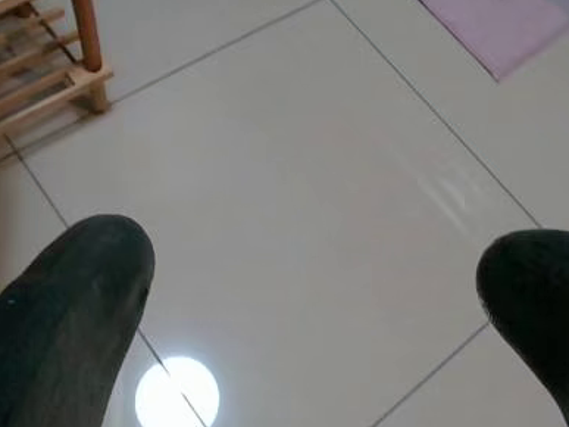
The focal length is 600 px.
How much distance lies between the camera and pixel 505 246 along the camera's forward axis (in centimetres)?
9.6

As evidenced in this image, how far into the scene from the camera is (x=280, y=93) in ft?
2.761

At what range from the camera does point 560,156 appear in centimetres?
87.1

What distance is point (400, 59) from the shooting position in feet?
2.921

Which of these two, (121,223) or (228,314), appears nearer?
(121,223)

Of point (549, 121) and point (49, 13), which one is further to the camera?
point (549, 121)

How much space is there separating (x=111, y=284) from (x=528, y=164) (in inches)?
34.08

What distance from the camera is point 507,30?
943 millimetres

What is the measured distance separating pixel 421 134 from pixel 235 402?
44.8cm

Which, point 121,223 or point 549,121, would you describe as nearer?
point 121,223

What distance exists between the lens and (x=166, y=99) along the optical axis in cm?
81.2

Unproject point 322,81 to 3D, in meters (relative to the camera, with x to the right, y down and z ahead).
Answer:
(0.055, -0.189, 0.857)

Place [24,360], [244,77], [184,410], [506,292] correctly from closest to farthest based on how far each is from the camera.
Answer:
[24,360], [506,292], [184,410], [244,77]

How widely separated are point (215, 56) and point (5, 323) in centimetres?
81.7

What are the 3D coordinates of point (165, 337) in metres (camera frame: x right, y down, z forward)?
(-0.140, 0.146, 0.697)

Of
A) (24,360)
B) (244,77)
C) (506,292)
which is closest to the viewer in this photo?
(24,360)

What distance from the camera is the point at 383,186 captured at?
32.29 inches

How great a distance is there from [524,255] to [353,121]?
2.520ft

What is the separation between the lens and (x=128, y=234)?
0.309 feet

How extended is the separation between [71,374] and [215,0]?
2.870ft

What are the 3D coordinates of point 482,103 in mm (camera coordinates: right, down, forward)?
(294, -162, 885)

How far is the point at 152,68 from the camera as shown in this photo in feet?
2.699

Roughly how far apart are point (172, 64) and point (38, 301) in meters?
0.803
